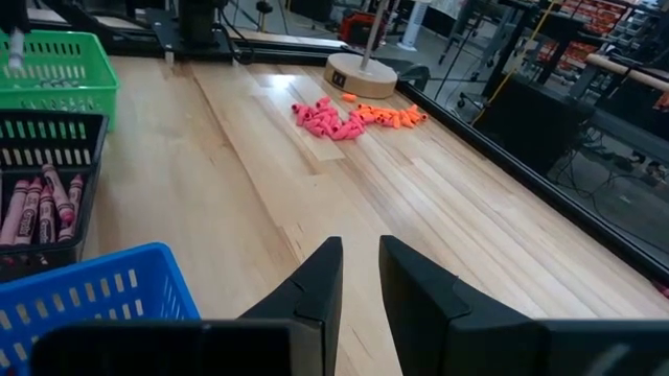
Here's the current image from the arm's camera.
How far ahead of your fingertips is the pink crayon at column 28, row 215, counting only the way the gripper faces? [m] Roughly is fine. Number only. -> 0.13
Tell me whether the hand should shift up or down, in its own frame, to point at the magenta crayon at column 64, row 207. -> down
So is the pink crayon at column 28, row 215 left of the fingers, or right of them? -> left
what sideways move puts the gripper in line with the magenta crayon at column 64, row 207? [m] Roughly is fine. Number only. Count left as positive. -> 0.21
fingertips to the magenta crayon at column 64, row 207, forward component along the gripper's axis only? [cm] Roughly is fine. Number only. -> 14
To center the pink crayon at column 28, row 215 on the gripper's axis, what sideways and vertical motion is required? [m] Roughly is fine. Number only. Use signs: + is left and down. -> [0.24, 0.05]
